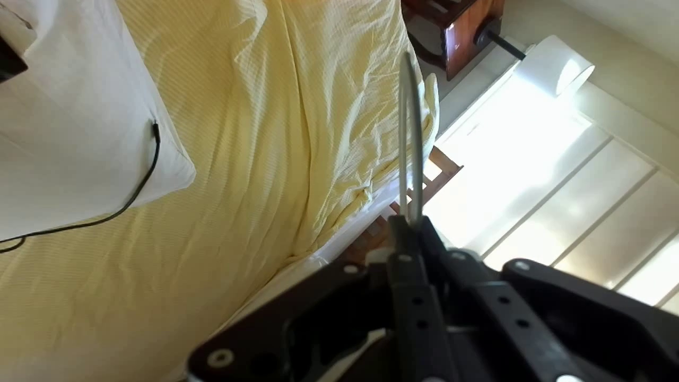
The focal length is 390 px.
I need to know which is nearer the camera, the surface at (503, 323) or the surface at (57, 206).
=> the surface at (503, 323)
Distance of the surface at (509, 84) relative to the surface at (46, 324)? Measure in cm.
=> 223.7 centimeters
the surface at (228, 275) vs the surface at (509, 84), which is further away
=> the surface at (509, 84)
